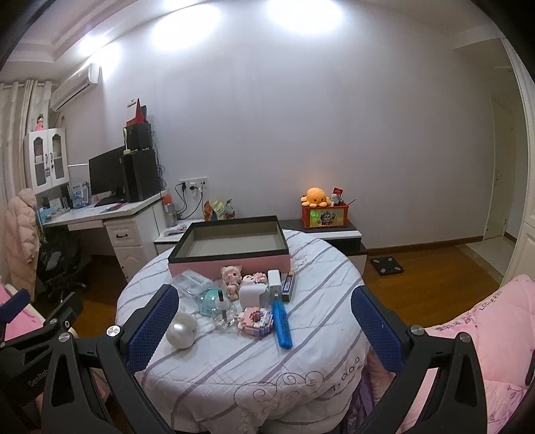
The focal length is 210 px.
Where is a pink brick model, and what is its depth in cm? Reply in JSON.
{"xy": [256, 320], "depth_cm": 31.5}
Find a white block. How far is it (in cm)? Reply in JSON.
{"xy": [252, 294], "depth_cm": 34.5}
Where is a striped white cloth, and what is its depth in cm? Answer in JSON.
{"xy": [234, 367], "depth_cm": 24.1}
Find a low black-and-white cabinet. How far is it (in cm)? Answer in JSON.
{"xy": [334, 237], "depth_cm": 130.9}
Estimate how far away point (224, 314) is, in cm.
32.5
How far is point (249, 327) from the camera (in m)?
0.298
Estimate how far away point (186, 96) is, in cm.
131.4
